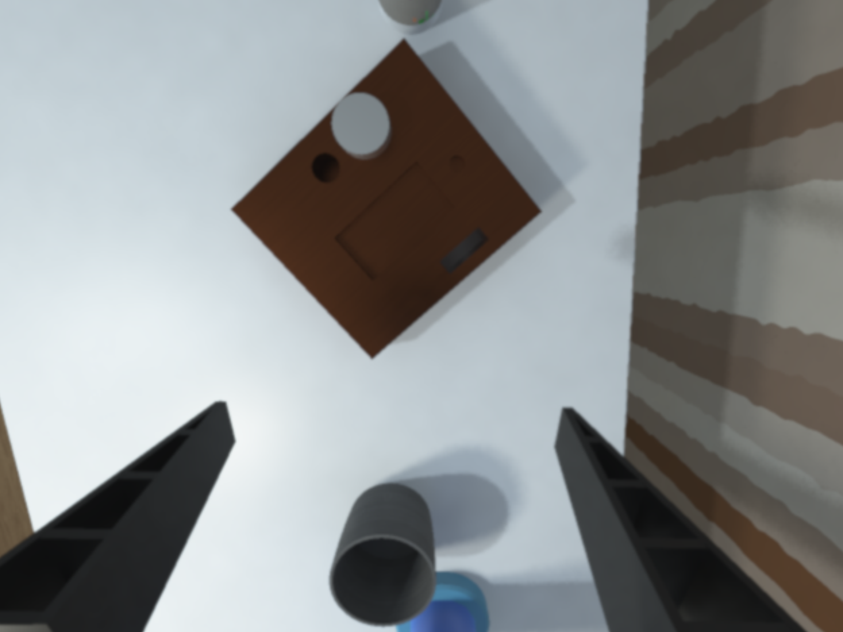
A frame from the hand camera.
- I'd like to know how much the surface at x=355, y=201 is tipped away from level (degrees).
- 0°
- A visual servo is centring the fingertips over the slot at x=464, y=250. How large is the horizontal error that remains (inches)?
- 2.6 in
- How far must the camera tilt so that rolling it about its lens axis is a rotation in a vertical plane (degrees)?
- 80°
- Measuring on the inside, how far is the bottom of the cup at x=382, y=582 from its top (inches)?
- 2.8 in
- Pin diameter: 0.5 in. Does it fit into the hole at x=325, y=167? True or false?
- true
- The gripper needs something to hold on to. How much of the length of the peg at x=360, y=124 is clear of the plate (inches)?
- 0.7 in
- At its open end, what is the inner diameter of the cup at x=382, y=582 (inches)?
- 3.1 in
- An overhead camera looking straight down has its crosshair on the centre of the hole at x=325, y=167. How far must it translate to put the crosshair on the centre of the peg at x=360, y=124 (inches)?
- 1.5 in
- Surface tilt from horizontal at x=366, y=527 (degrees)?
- 89°
